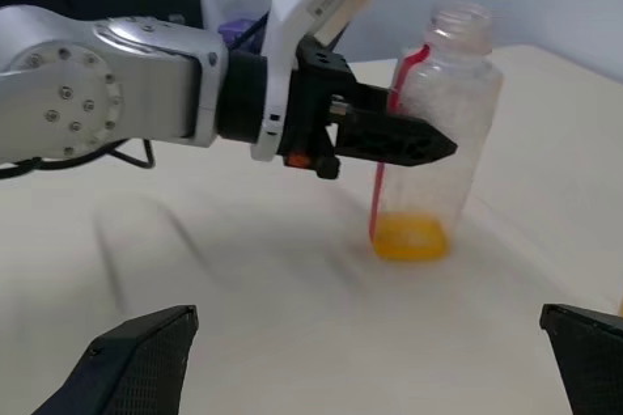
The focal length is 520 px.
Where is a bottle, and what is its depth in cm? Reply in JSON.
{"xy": [448, 85], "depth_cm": 26.6}
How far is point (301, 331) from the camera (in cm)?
29.1
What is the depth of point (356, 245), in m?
0.359
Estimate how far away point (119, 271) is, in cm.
32.5
